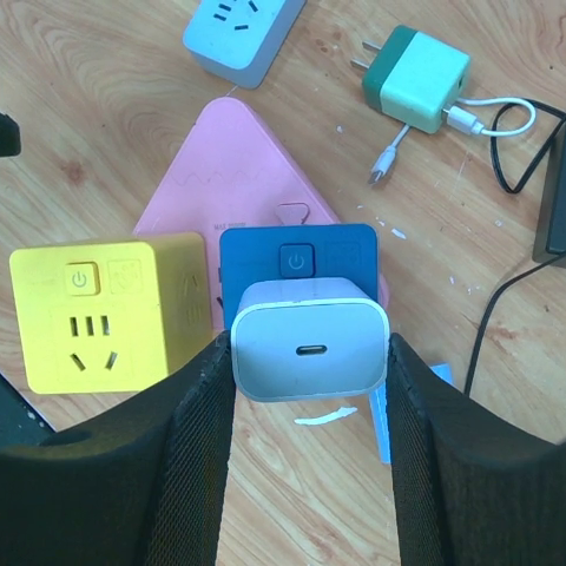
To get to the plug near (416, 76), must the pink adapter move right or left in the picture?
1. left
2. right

2

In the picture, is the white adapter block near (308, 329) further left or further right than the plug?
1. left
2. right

1

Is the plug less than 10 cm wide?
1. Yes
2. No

1

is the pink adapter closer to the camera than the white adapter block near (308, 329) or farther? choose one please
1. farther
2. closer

1

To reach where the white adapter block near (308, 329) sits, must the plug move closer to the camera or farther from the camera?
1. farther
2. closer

2

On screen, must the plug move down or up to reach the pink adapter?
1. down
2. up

1

